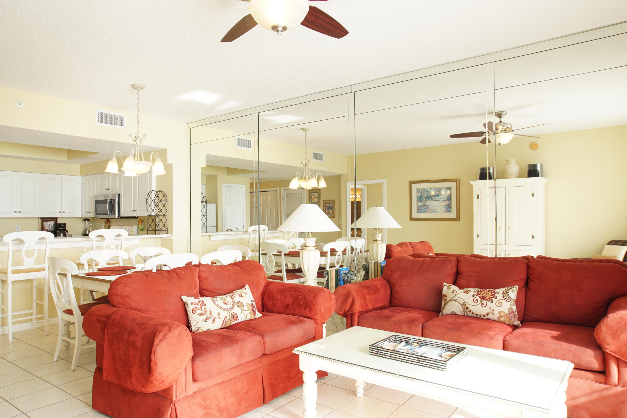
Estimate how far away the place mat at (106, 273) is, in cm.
398.1
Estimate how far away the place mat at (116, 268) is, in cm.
448.5
